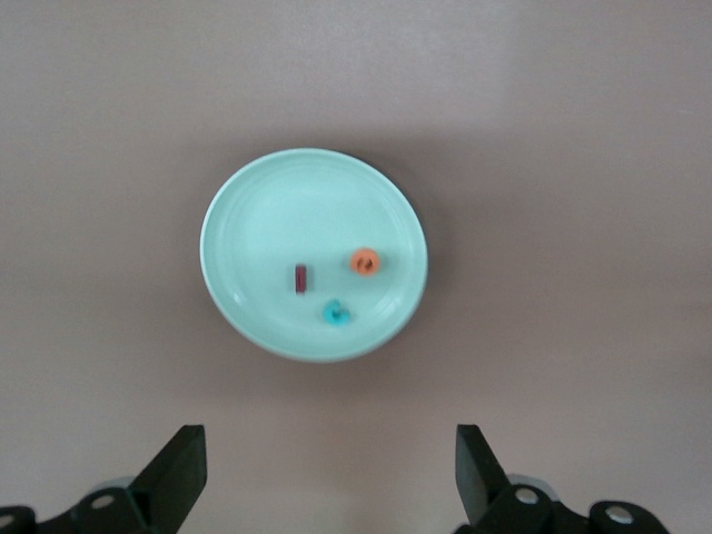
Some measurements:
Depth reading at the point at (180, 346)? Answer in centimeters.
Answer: I'd estimate 44.3 centimetres.
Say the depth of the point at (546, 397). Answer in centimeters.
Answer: 45.5 centimetres.
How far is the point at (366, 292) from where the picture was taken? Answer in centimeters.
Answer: Approximately 40.5 centimetres.
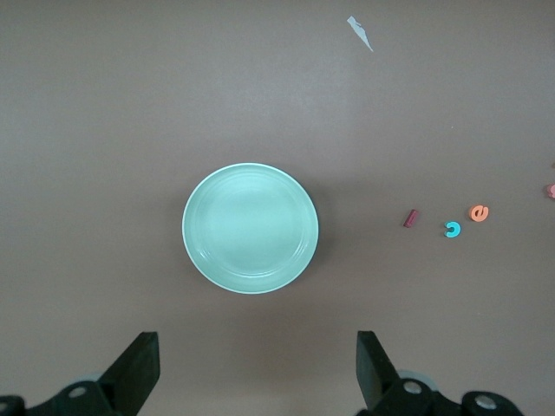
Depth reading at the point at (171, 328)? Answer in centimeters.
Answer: I'd estimate 54.8 centimetres.
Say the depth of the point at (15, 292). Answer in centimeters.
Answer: 53.3 centimetres.
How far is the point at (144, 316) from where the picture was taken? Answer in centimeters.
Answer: Approximately 54.3 centimetres.
